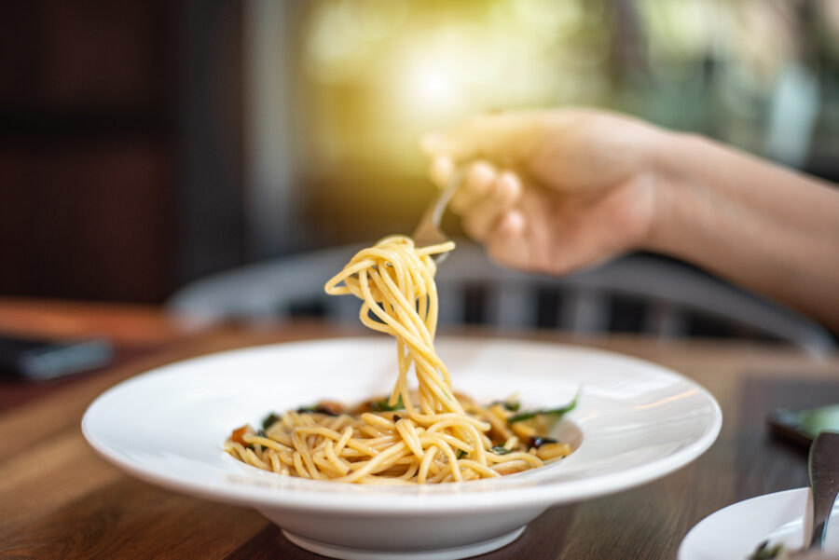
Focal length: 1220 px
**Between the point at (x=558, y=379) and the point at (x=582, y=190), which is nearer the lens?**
The point at (x=558, y=379).

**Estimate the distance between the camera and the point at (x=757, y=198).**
73.4 centimeters.

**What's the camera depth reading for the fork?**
63.6 centimeters.

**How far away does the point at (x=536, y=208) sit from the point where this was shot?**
79.3 centimeters.

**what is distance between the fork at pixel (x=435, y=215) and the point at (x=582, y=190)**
16.6 centimeters.

